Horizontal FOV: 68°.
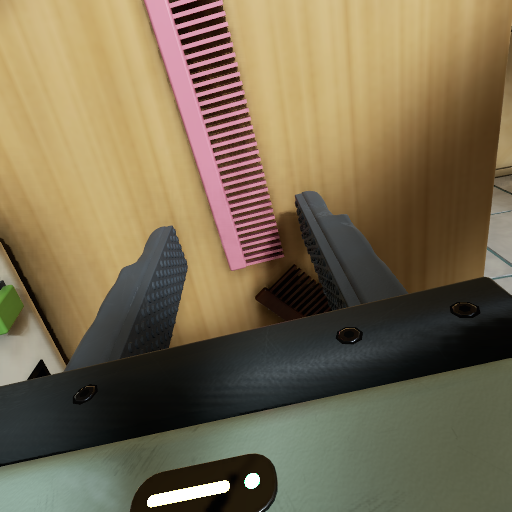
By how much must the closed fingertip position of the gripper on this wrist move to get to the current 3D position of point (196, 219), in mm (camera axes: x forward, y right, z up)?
(21, -24, 8)

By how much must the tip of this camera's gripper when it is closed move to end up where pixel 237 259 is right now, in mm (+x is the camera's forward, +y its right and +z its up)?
(28, -2, -14)

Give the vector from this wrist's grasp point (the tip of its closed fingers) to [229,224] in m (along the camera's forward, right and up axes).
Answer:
(0.019, -0.006, 0.005)

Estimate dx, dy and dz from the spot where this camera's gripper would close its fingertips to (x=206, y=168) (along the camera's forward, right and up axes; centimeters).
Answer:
(0.5, -1.7, 3.2)

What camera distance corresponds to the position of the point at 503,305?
66 millimetres

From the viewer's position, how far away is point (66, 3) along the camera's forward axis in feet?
0.525

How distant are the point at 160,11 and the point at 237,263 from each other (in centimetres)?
12.4

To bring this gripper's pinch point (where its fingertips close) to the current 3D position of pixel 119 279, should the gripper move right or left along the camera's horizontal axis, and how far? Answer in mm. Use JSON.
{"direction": "left", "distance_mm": 42}

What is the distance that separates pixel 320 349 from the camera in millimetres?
67

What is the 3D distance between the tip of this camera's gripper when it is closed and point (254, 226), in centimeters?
2.5

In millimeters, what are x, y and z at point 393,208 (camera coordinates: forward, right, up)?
(209, 76, 26)

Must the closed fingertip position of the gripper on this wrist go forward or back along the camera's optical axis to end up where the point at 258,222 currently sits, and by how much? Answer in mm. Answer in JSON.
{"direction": "forward", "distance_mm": 20}

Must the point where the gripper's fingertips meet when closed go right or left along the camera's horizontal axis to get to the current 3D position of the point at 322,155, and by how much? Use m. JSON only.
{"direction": "right", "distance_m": 0.042}

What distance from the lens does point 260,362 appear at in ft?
0.222

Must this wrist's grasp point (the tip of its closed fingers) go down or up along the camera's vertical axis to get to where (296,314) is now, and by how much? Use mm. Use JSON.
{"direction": "down", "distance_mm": 48}

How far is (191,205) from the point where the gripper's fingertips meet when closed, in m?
0.035

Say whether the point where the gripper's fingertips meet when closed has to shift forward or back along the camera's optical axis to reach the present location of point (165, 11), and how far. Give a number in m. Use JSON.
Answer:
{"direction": "back", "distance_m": 0.025}

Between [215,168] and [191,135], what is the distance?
0.019 meters

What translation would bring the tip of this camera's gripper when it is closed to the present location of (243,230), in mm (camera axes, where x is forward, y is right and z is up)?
(22, 1, 2)
